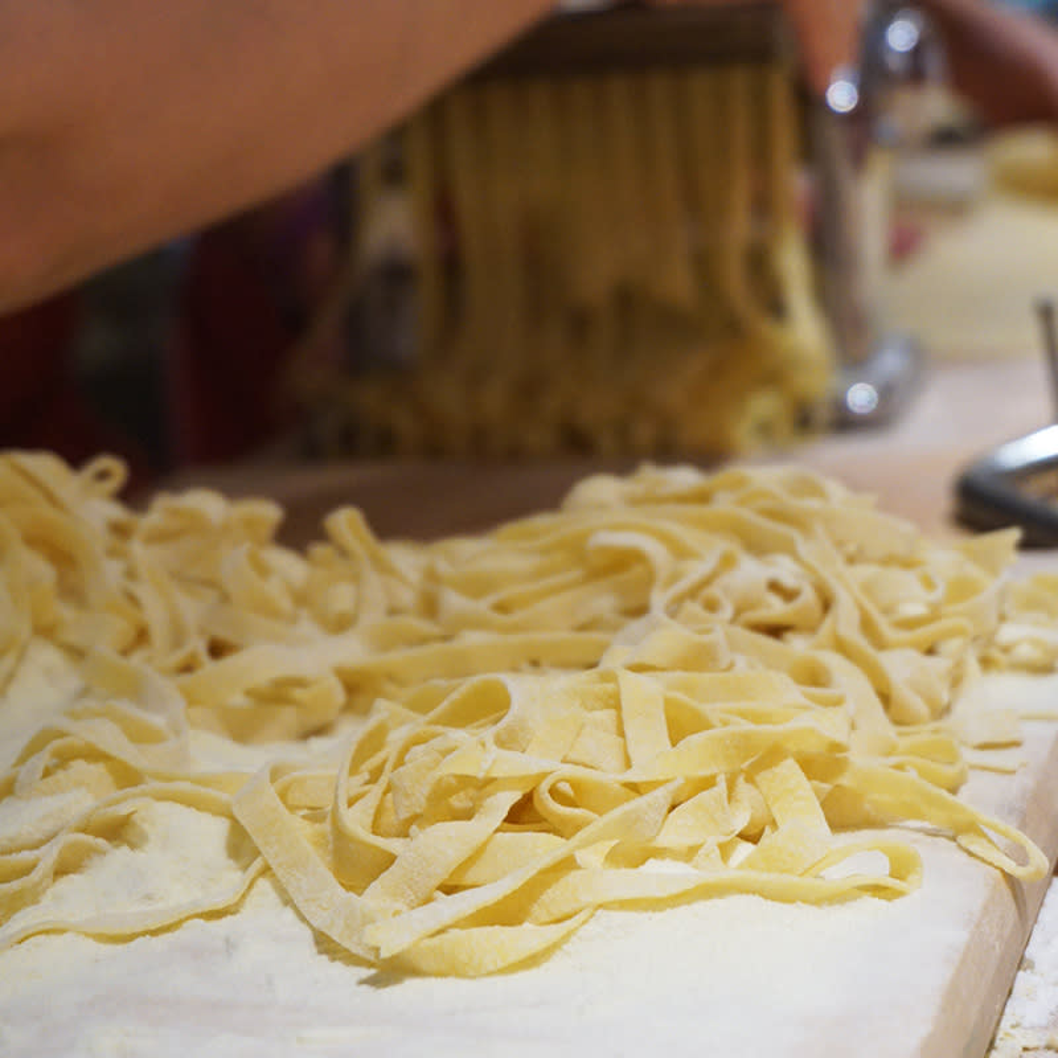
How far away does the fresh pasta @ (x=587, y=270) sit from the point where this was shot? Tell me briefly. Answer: Seen from the camera, the fresh pasta @ (x=587, y=270) lies at a depth of 88.9cm.
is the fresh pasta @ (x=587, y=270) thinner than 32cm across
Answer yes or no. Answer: yes
